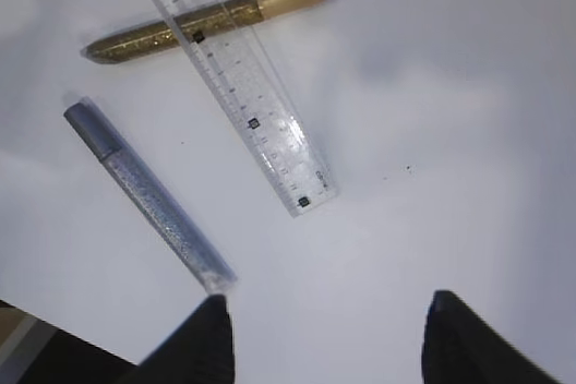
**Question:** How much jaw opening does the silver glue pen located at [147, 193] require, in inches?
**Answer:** ~0.7 in.

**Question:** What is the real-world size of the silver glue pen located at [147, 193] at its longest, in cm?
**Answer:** ~13.2 cm.

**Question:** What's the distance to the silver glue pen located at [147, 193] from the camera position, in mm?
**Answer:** ~296 mm.

